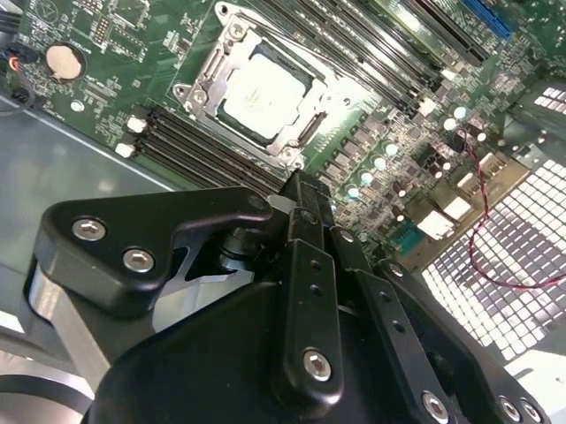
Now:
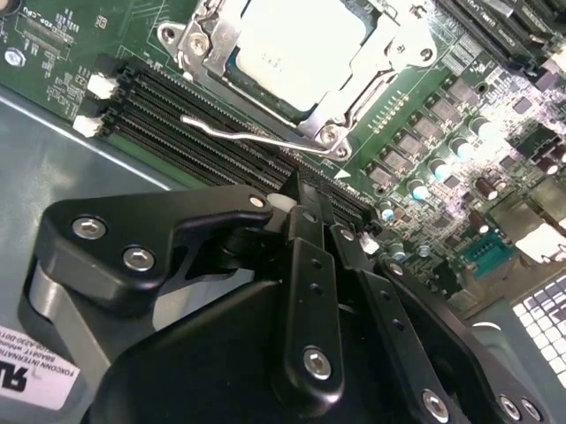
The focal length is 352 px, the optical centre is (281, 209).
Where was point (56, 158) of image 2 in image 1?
[99, 172]
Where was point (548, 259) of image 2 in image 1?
[441, 236]
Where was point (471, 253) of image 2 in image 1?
[397, 238]
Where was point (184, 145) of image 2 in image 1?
[188, 162]
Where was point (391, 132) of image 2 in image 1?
[330, 151]
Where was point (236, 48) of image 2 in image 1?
[224, 99]
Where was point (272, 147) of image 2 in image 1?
[249, 162]
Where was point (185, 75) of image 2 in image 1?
[190, 116]
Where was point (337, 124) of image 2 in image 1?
[292, 146]
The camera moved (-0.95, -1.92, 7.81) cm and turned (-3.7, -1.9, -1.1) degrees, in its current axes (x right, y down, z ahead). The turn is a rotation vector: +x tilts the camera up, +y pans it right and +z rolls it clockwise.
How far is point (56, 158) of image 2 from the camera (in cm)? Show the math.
In image 1: (99, 172)
Lens distortion: small
Corrected for the turn = (99, 172) rotated by (3.7, 1.9, 1.1) degrees = (113, 146)
Shift in x = 113 - 56 = 57 px
Pixels from centre = 113 - 281 = -168 px
Depth = (focal length * move right - pixels from centre * move ahead) / shift = (352 * (-0.95) - (-168) * 7.81) / 57 = (-334.4 - (-1312.08)) / 57 = 977.68 / 57 = 17.2 cm
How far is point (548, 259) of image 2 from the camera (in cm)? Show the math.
In image 1: (441, 236)
Lens distortion: small
Corrected for the turn = (441, 236) rotated by (3.7, 1.9, 1.1) degrees = (454, 217)
Shift in x = 454 - 548 = -94 px
Pixels from centre = 454 - 281 = 173 px
Depth = (focal length * move right - pixels from centre * move ahead) / shift = (352 * (-0.95) - 173 * 7.81) / (-94) = (-334.4 - 1351.13) / (-94) = -1685.53 / (-94) = 17.9 cm
